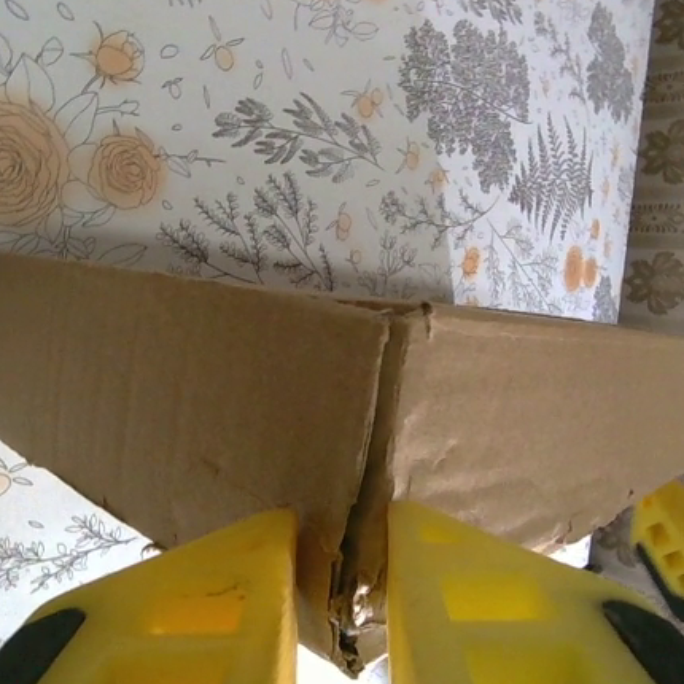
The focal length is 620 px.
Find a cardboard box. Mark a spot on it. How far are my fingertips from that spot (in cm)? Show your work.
Where the fingertips would meet: pixel (341, 538), depth: about 9.4 cm
Cardboard box: pixel (194, 404), depth: about 11.2 cm
Ahead = object depth - fingertip depth = 11.2 - 9.4 = 1.8 cm
Right of the fingertips: about -2.6 cm
Down from the fingertips: about -1.7 cm
Distance = sqrt(ahead^2 + right^2 + down^2) = sqrt(1.8^2 + (-2.6)^2 + (-1.7)^2) = 3.6 cm
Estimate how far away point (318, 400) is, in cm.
9.2
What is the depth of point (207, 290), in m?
0.11
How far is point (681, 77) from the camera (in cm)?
65.6
